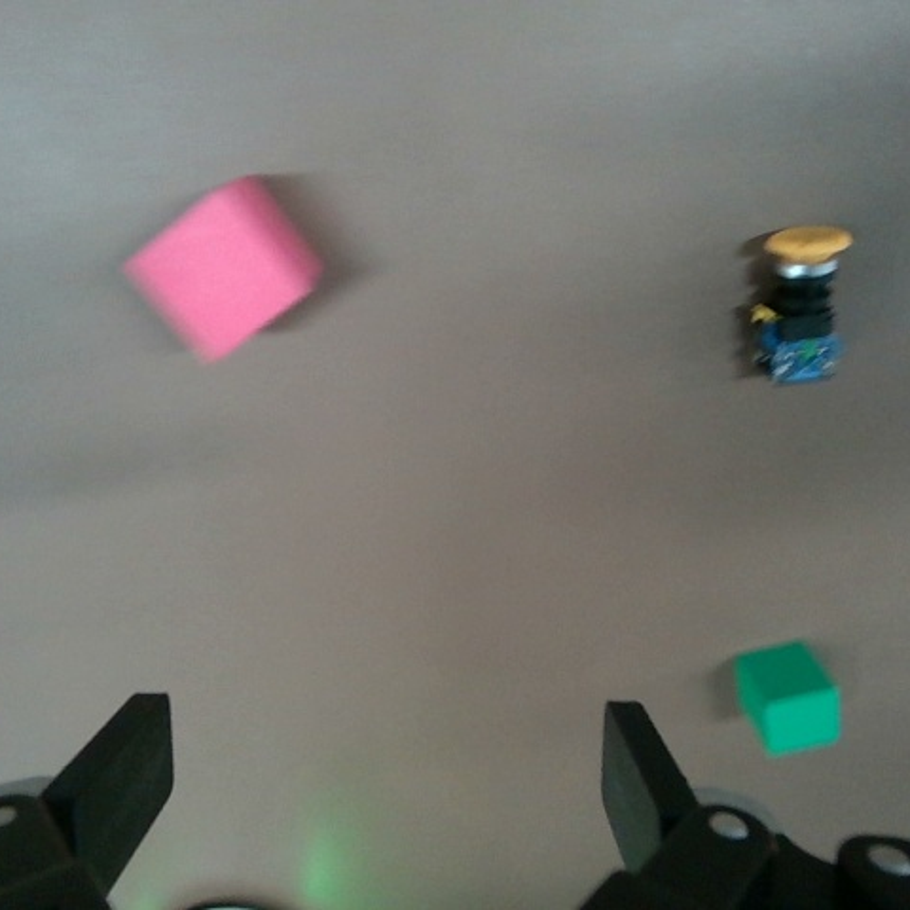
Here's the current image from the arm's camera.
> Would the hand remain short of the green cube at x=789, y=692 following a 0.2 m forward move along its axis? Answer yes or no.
Yes.
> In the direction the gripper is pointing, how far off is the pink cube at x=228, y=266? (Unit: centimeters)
That'd be 18.3 cm.
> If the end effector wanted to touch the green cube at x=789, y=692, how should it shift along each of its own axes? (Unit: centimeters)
Shift 24.7 cm to the right, 11.9 cm down and 31.5 cm forward.
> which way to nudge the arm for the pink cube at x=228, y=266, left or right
Left, that's it.
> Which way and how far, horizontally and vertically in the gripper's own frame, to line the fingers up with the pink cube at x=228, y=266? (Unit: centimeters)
The in-plane displacement from the gripper axis to the pink cube at x=228, y=266 amounts to 8.4 cm to the left and 13.7 cm up.
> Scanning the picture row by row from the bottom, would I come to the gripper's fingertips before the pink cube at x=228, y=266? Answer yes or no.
Yes.
